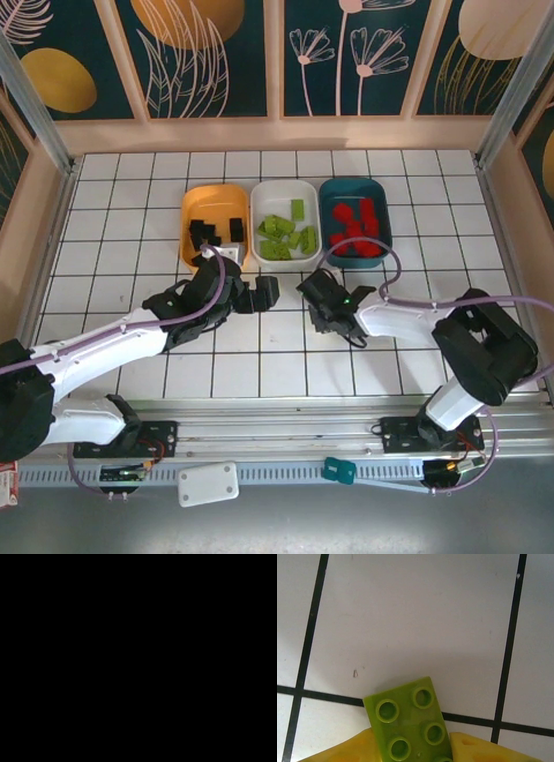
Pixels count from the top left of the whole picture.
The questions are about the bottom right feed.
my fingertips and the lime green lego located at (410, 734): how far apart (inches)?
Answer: Around 0.5 inches, I'd say.
